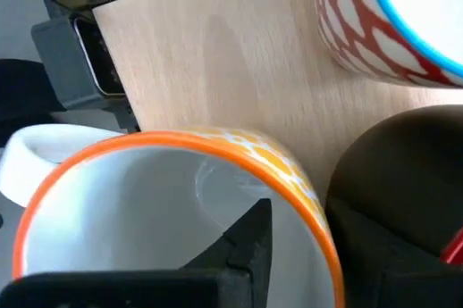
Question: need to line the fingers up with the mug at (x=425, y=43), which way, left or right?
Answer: Right

